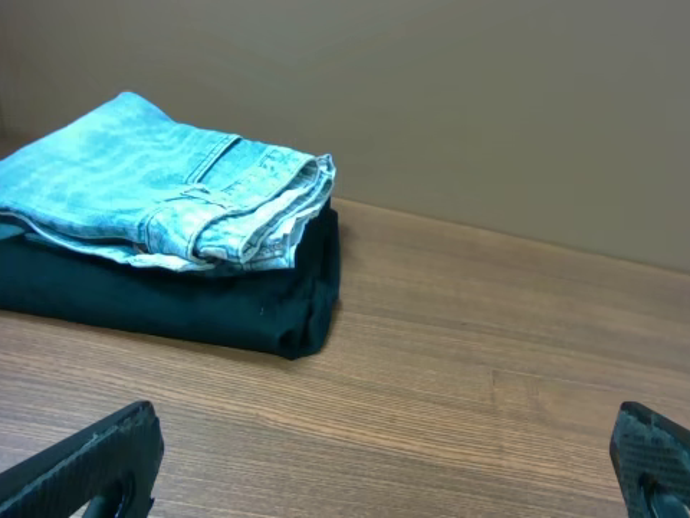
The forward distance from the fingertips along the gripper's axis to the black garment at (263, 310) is 21.9 cm.
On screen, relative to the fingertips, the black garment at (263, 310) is higher.
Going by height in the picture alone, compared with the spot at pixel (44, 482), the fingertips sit higher.
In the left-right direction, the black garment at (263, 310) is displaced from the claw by 9.2 cm to the left.
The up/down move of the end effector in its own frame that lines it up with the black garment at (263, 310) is 11.1 cm down.
